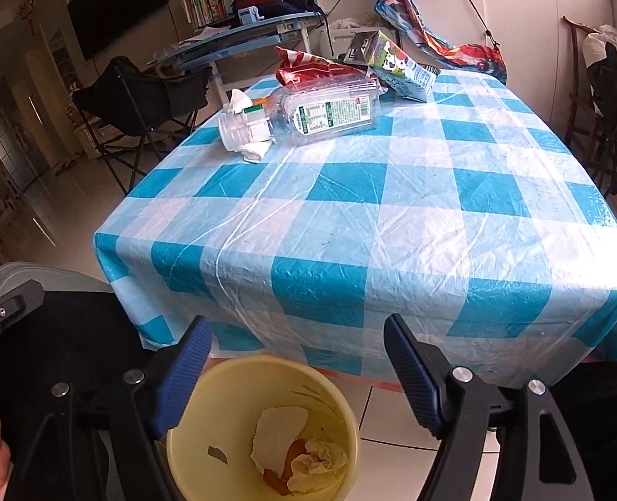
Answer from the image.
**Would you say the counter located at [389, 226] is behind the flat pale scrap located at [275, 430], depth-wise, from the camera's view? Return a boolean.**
false

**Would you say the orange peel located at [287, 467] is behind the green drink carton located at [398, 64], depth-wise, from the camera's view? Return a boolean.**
true

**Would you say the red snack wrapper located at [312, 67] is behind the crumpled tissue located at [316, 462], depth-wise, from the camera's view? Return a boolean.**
false

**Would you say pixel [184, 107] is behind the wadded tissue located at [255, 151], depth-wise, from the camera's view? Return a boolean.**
true

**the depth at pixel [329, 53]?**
It's about 1.065 m away.

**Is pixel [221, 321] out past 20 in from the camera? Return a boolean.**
false

